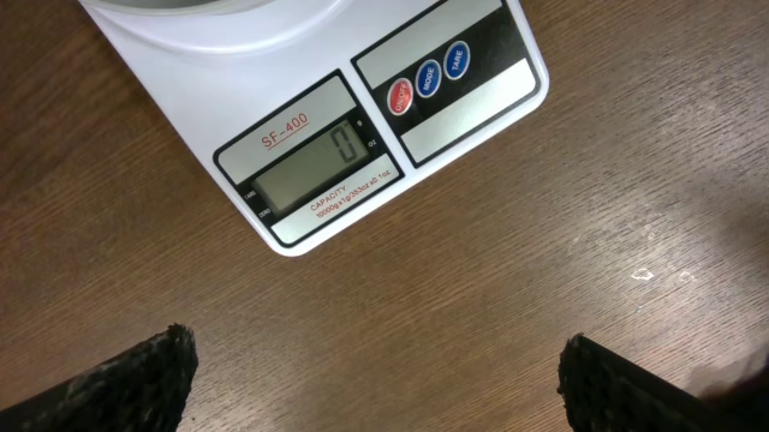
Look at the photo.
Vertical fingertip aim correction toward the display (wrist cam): Up.
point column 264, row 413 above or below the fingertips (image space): Below.
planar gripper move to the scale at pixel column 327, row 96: Left: 2.4 centimeters; up: 4.5 centimeters.
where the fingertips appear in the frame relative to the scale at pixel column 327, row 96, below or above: Below.
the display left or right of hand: Left.
